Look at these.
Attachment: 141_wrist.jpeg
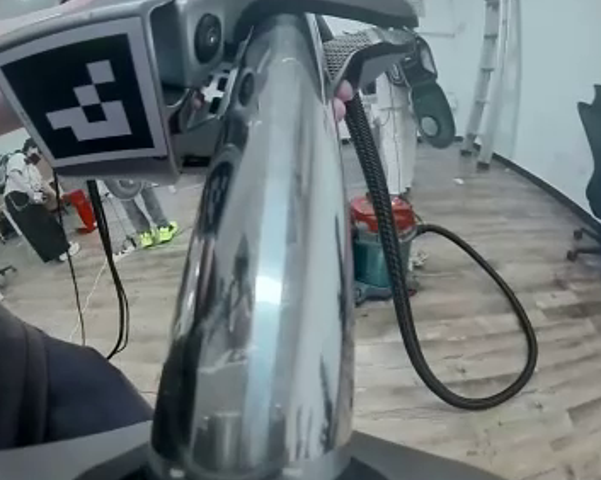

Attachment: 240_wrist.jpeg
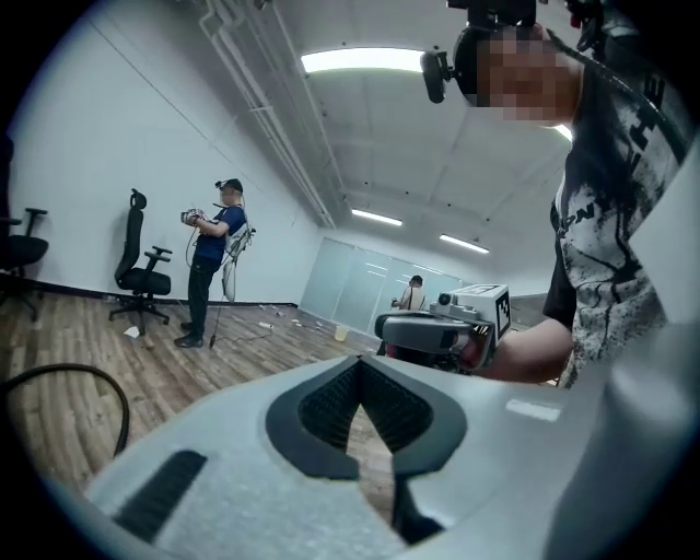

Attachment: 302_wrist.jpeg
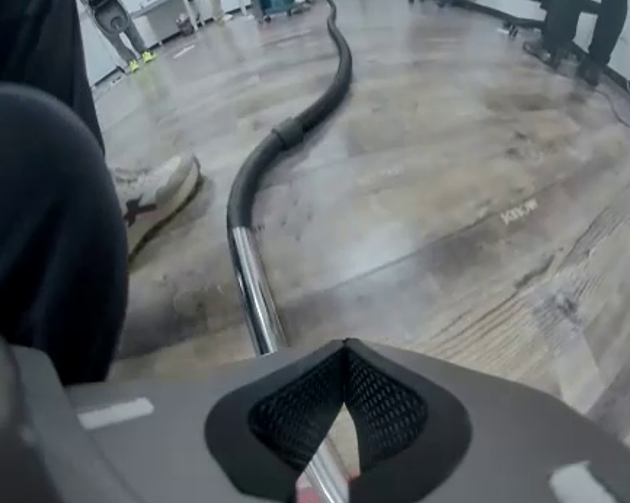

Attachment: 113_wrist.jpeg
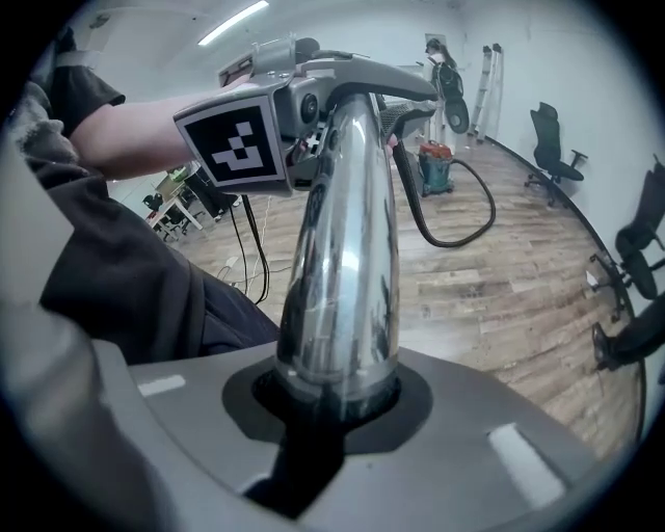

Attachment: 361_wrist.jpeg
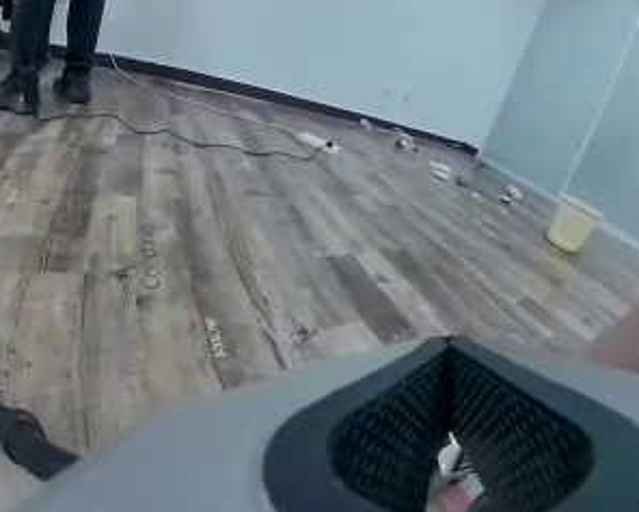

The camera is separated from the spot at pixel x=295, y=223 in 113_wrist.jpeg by 5.2 ft.
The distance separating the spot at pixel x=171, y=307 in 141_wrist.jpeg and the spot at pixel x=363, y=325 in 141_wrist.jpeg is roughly 3.5 ft.
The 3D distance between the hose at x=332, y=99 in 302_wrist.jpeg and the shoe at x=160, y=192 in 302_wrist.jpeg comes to 1.3 ft.
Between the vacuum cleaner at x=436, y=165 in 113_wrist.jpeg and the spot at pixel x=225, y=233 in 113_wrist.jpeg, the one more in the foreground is the vacuum cleaner at x=436, y=165 in 113_wrist.jpeg.
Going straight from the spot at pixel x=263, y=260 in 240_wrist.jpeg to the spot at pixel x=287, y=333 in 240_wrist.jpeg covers 5.6 ft.
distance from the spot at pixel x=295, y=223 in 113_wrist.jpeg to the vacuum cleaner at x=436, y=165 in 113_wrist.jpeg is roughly 4.7 ft
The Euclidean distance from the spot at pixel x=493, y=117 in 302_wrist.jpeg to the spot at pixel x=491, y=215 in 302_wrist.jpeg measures 1.0 ft.
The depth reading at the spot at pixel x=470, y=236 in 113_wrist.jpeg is 3.1 ft.
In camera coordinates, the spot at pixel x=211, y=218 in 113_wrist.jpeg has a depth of 8.1 ft.
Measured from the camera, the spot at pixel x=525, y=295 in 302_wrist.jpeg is 0.7 ft away.
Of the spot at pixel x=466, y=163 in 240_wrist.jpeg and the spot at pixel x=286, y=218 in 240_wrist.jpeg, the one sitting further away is the spot at pixel x=286, y=218 in 240_wrist.jpeg.
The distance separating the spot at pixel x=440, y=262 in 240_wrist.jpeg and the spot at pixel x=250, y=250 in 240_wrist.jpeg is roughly 16.1 ft.
